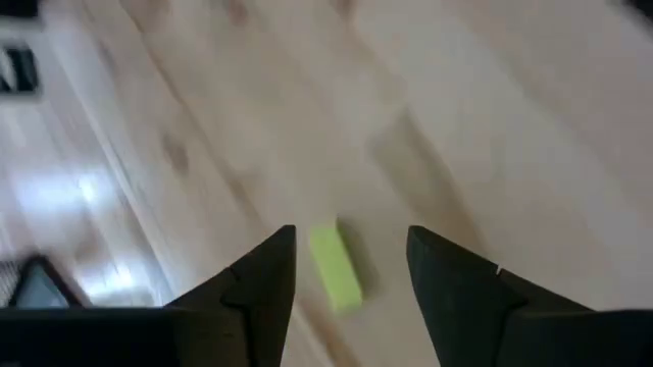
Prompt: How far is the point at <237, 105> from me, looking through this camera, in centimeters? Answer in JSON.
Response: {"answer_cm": 23.5}

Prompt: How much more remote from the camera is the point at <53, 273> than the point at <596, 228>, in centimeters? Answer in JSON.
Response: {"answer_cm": 15.7}

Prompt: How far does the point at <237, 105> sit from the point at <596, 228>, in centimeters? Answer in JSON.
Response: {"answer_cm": 22.1}

